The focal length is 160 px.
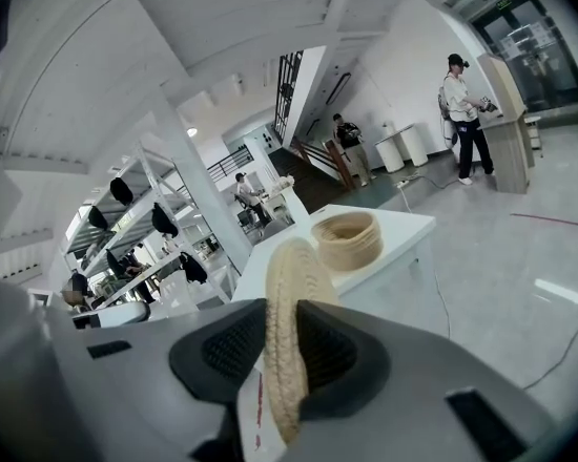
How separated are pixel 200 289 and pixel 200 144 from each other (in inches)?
272.01

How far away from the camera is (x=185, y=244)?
102.2 centimetres

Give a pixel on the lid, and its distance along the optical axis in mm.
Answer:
(290,306), 105 mm

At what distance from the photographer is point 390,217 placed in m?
0.431

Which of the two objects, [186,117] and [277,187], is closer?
[277,187]

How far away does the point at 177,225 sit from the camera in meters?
0.977

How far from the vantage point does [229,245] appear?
1502mm

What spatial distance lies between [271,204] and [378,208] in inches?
86.58

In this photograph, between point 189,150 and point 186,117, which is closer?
point 189,150

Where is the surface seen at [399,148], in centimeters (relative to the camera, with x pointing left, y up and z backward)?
(-237.7, 171.9, -274.5)

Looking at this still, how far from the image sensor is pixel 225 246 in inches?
58.98

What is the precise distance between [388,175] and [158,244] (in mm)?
6982

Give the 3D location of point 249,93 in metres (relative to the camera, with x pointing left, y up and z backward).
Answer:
(1.641, 5.899, -5.326)

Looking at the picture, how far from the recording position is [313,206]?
3.689 metres

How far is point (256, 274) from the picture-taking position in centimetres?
57.9

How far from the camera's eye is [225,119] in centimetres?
553.5

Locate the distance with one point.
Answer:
[463, 117]

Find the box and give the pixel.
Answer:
(351, 238)

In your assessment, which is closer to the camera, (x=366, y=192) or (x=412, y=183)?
(x=412, y=183)

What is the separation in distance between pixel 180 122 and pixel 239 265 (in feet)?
5.648
